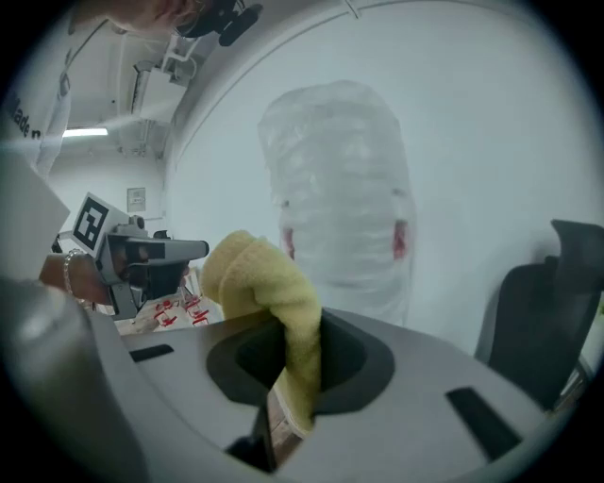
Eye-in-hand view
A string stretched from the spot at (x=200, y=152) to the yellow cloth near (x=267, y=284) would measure 1424 millimeters.
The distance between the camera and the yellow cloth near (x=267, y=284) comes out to 83 millimeters.
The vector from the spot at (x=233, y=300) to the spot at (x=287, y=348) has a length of 50 millimeters.
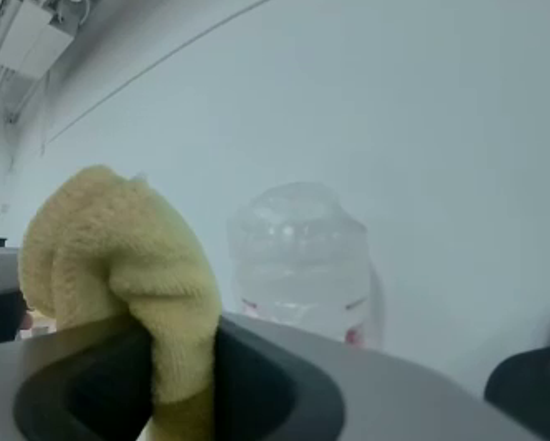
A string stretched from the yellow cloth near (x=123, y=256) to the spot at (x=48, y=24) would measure 2186 millimeters.
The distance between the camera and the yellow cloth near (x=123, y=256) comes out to 74 millimeters.
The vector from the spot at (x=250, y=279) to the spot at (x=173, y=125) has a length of 737 millimeters.
